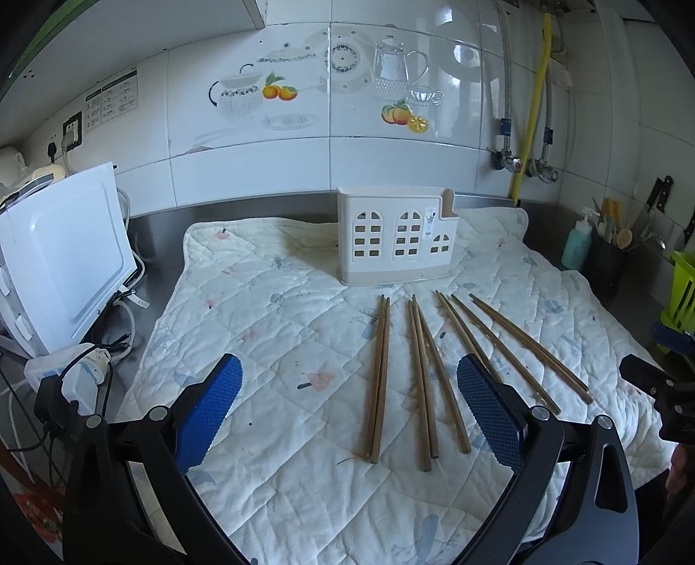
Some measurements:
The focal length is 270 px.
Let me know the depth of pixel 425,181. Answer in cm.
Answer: 52.9
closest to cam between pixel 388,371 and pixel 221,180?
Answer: pixel 388,371
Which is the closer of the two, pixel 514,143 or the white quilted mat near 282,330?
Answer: white quilted mat near 282,330
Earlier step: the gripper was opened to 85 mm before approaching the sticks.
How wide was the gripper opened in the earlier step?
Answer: The gripper was opened to 85 mm.
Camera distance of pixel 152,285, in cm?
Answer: 43.1
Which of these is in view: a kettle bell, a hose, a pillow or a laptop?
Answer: Hose
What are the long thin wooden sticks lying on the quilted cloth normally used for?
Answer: Eating
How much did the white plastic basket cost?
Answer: Can't tell from the photo.
